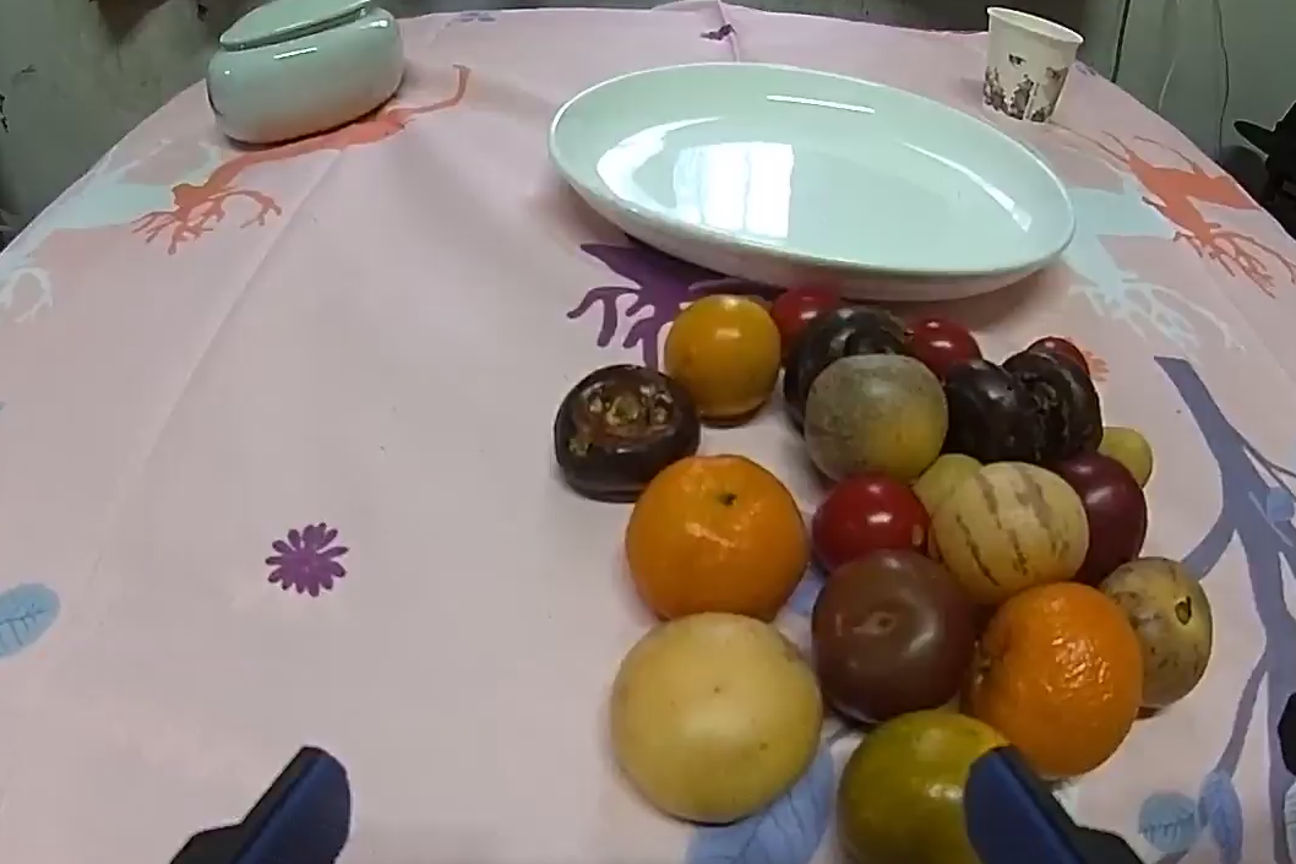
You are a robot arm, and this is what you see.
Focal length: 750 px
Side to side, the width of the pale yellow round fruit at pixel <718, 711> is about 0.04 meters.
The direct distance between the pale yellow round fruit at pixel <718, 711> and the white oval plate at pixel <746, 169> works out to 0.31 meters.
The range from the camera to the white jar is 0.36 meters.
